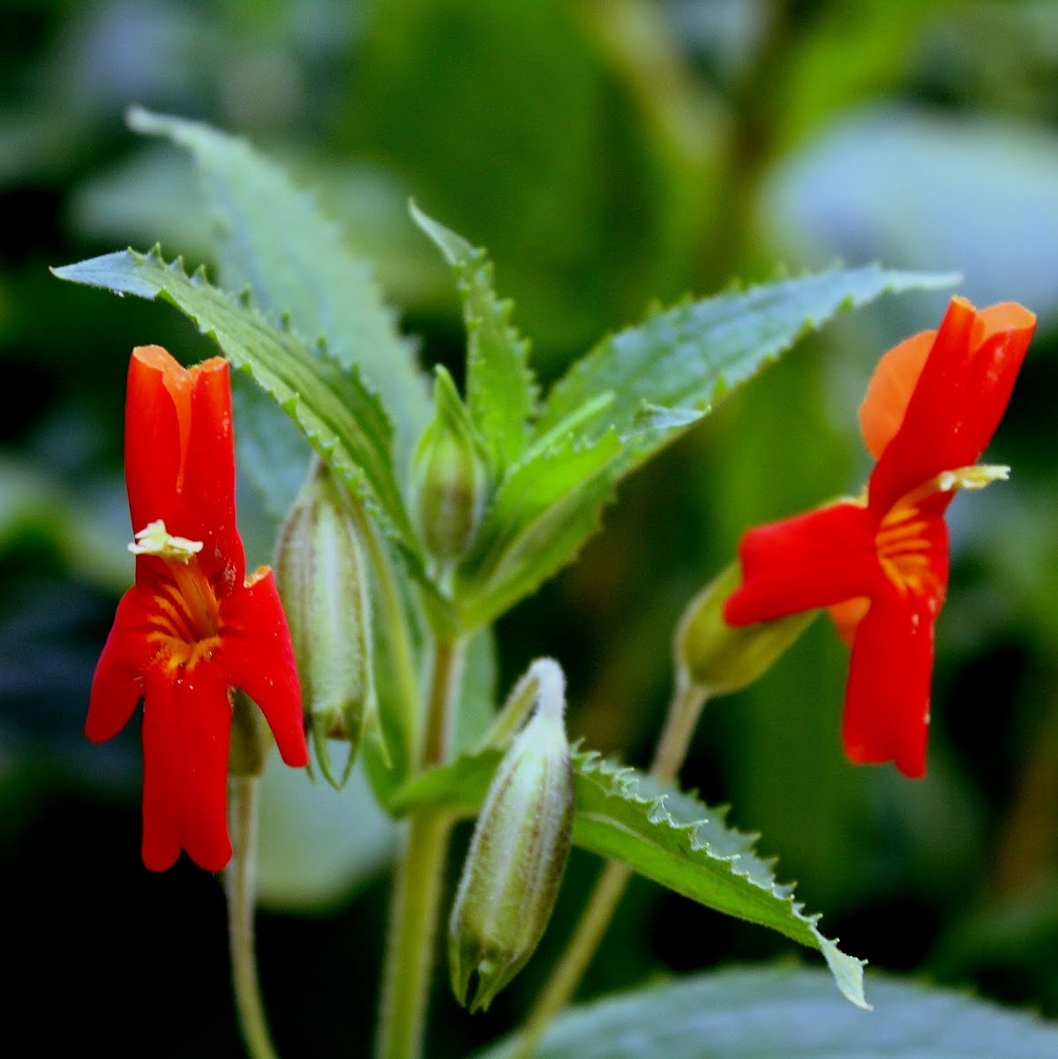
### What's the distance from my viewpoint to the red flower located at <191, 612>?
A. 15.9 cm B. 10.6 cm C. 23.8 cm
A

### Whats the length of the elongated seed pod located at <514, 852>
2.6 cm

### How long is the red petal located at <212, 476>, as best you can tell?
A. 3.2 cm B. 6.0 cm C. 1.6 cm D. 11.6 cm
C

